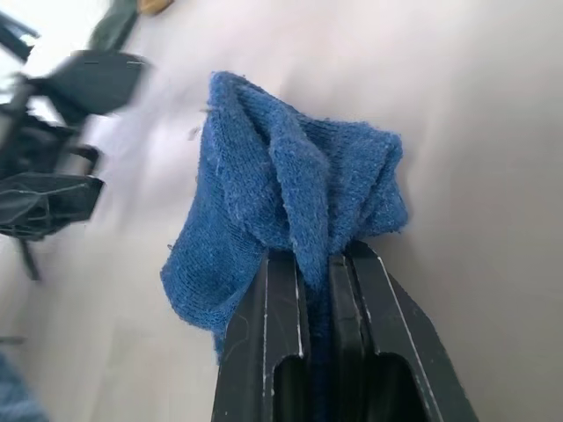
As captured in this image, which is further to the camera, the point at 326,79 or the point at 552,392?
the point at 326,79

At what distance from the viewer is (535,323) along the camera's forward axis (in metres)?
0.073

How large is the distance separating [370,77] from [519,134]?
5.1 centimetres

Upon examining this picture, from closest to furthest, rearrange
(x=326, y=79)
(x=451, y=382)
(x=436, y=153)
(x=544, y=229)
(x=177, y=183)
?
(x=451, y=382), (x=544, y=229), (x=436, y=153), (x=326, y=79), (x=177, y=183)

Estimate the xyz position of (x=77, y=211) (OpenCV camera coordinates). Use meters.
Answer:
(-0.086, 0.000, 0.148)

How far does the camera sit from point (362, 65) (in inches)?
4.81

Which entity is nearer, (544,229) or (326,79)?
(544,229)

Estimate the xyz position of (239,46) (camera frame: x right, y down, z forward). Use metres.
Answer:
(-0.020, -0.086, 0.178)

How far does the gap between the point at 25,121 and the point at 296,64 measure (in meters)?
0.129

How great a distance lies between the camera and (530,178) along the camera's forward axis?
8.1cm

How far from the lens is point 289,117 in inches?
3.69

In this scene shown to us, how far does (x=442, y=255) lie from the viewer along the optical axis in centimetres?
8.8

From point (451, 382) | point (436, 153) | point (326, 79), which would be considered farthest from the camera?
point (326, 79)

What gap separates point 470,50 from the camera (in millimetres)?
99

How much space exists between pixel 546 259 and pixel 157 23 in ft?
0.948

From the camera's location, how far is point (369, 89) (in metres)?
0.118

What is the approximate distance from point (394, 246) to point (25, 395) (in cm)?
26.5

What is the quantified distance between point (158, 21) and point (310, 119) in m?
0.227

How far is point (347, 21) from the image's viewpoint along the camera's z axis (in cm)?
13.3

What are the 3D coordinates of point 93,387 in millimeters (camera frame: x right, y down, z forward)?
(-97, 93, 179)

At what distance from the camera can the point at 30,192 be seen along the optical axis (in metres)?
0.149
